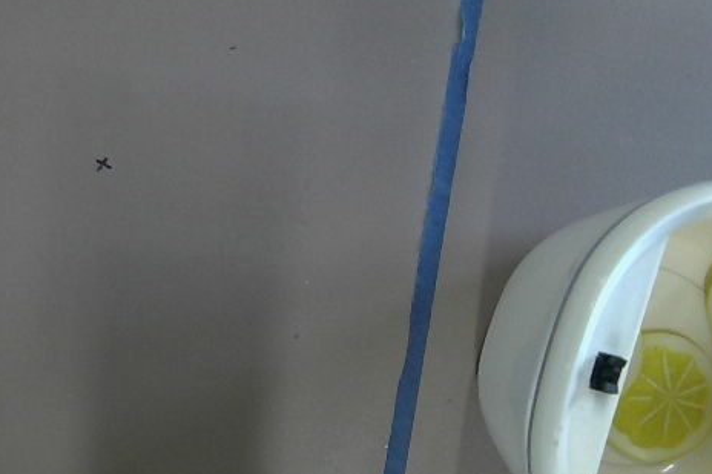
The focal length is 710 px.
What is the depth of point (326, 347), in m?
0.352
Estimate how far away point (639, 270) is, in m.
0.209
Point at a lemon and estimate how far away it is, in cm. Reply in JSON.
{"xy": [672, 393], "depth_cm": 33.1}
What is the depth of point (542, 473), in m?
0.215
